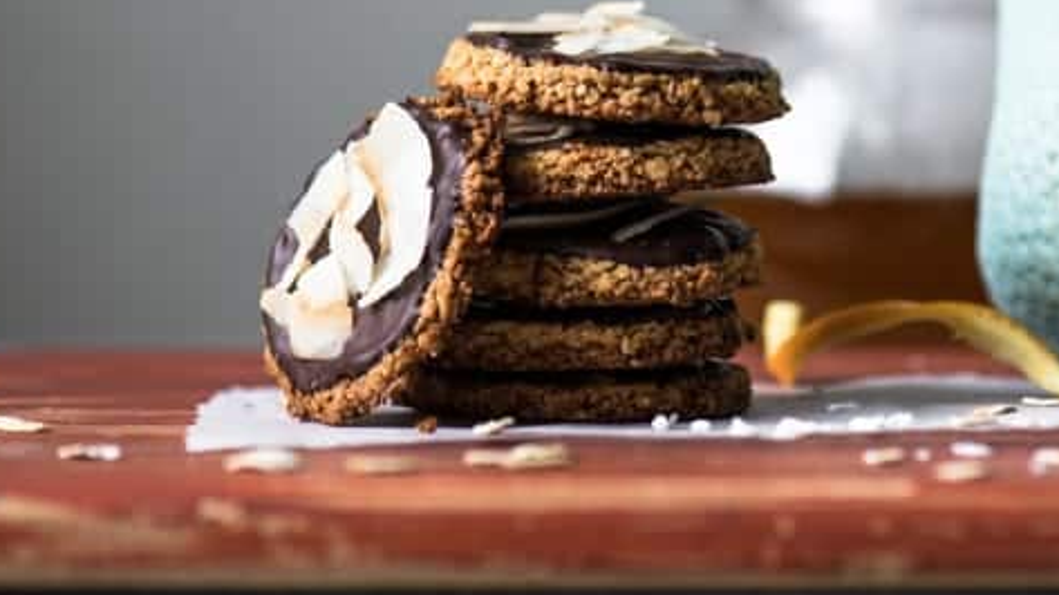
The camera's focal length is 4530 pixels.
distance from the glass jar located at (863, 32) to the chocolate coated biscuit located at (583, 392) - 8.1 inches.
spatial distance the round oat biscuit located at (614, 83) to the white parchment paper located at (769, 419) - 2.5 inches.
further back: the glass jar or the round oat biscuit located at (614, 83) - The glass jar.
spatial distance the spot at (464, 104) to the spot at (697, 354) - 2.3 inches.
